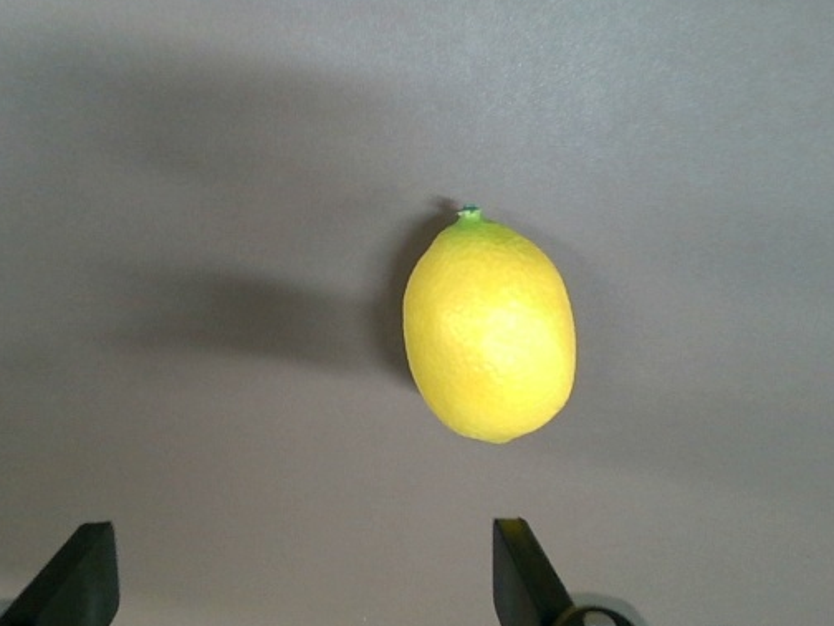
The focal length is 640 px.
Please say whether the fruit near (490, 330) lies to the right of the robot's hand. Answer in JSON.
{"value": true}
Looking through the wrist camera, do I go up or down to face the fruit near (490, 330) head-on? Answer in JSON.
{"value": "up"}
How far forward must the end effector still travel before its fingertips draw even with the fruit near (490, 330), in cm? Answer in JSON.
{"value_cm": 5.8}
